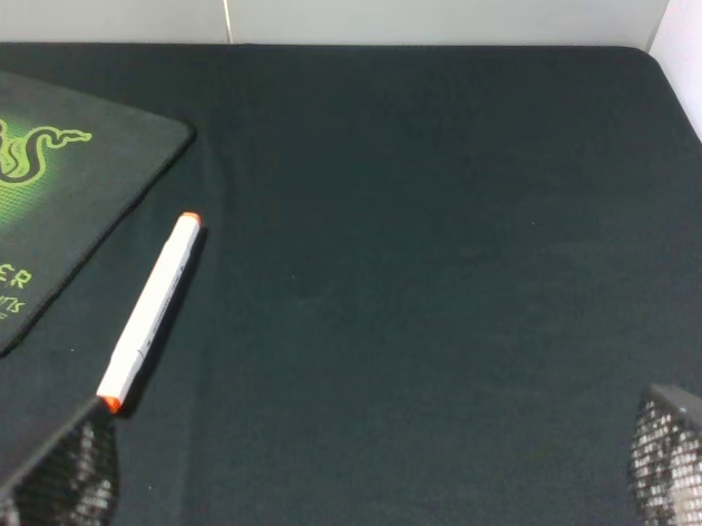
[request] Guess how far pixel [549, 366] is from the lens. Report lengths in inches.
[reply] roughly 16.0 inches
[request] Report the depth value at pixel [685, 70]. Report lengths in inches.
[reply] roughly 23.0 inches
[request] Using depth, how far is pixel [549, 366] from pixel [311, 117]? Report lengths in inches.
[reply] roughly 11.2 inches
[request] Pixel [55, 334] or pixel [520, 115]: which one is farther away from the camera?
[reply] pixel [520, 115]
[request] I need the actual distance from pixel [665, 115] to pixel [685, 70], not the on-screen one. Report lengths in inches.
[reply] roughly 2.1 inches
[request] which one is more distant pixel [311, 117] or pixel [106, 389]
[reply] pixel [311, 117]
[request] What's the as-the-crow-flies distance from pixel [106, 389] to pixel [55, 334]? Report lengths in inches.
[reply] roughly 2.6 inches
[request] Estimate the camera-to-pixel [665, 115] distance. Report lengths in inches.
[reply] roughly 22.2 inches
